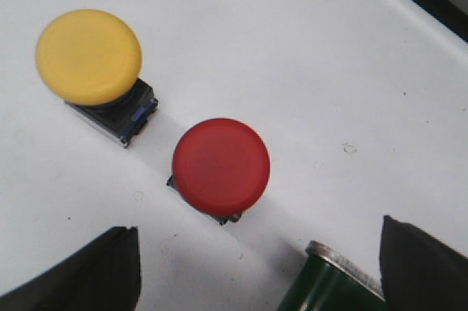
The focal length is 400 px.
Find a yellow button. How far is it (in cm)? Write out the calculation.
Pixel: (89, 55)
Edges: (88, 10), (88, 104)
Span in pixels = 104 - 10 = 94 px
Real span: about 3.8 cm
Depth = focal length * real span / span in pixels = 400 * 3.8 / 94 = 16.2 cm
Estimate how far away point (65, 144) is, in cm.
21.5
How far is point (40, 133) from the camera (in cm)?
21.4
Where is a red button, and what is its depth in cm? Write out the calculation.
Pixel: (220, 158)
Edges: (172, 167), (269, 167)
Span in pixels = 269 - 172 = 97 px
Real span: about 3.7 cm
Depth = focal length * real span / span in pixels = 400 * 3.7 / 97 = 15.3 cm
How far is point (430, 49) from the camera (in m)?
0.28
